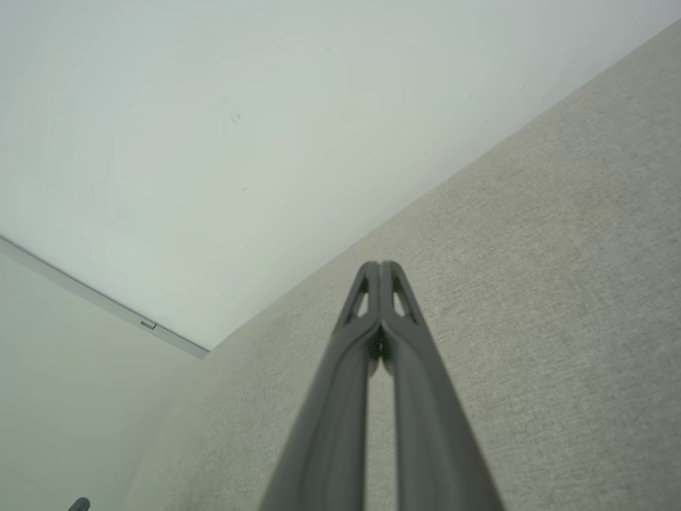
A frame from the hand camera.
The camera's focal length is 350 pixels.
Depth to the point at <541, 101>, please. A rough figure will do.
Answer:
51 cm
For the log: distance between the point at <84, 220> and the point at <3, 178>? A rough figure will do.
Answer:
17 cm
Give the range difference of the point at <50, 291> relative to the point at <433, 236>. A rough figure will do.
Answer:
55 cm
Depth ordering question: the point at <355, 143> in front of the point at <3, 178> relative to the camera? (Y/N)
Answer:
Y
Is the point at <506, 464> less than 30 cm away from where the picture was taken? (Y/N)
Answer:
Y
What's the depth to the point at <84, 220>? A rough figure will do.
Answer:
83 cm
